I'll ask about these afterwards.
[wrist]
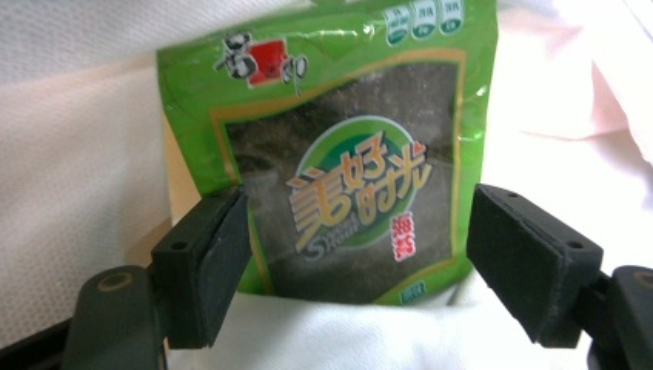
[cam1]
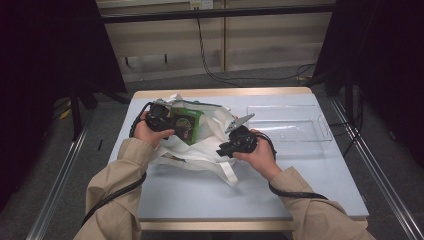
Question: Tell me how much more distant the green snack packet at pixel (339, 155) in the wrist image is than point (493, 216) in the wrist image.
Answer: Roughly 1.1 in

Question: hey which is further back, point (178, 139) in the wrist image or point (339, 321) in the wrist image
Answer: Point (339, 321) in the wrist image

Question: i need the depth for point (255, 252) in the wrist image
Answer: Roughly 4.4 in

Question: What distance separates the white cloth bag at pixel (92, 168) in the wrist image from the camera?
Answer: Roughly 4.1 in

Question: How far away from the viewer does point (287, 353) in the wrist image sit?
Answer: Roughly 4.8 in

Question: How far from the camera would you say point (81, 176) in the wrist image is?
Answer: Roughly 4.0 in

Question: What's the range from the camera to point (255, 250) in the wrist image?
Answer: Roughly 4.4 in

